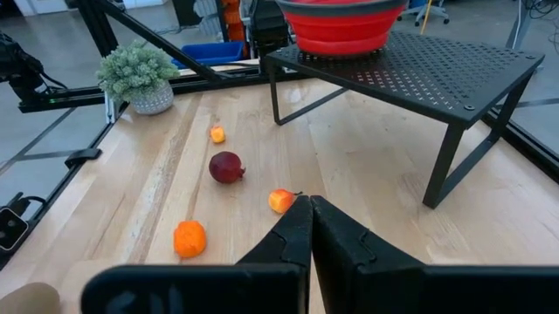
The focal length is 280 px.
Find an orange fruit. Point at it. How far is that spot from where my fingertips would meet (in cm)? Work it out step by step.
Where the fingertips would meet: at (307, 207), depth ≈ 10.9 cm
Orange fruit: at (282, 197), depth ≈ 37.0 cm
Forward = object depth − fingertip depth = 37.0 − 10.9 = 26.1 cm
Right of the fingertips ≈ -0.7 cm
Down from the fingertips ≈ 3.2 cm
Distance = √(forward² + right² + down²) = √(26.1² + (-0.7)² + 3.2²) = 26.3 cm
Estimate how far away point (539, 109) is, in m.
2.009
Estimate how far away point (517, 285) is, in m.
0.034
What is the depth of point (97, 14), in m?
0.590
